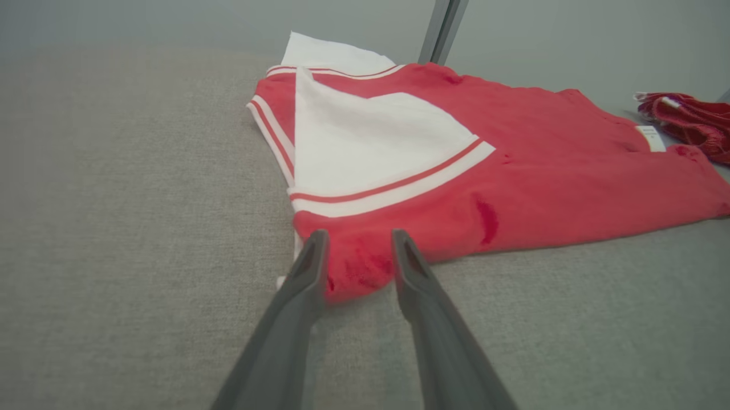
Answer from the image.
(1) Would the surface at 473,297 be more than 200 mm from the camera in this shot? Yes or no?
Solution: No
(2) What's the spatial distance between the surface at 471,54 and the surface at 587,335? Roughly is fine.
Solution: About 678 mm
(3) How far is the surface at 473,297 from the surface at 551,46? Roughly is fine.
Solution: About 774 mm
